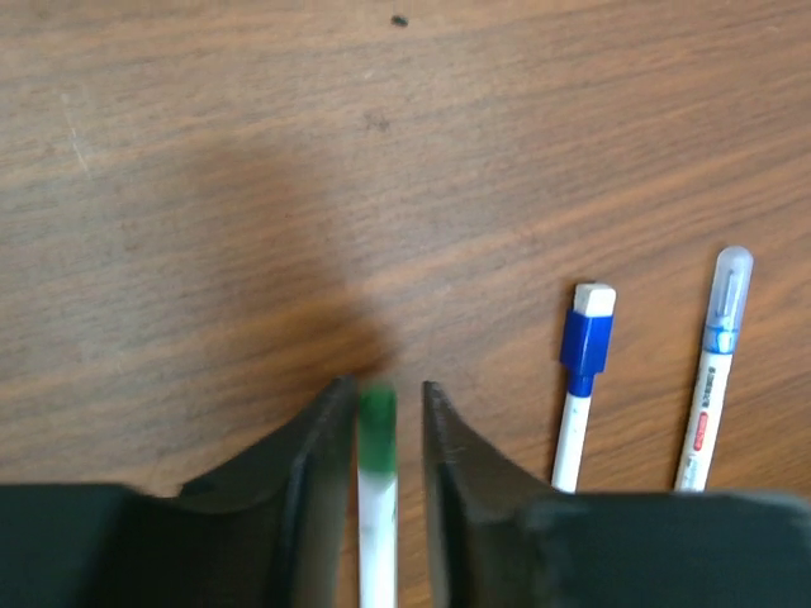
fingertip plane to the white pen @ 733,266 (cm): 6.0
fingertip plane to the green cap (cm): 0.7
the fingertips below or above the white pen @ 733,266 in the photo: below
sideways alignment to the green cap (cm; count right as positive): -0.4
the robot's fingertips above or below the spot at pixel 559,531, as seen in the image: above
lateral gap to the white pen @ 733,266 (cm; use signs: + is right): 13.6
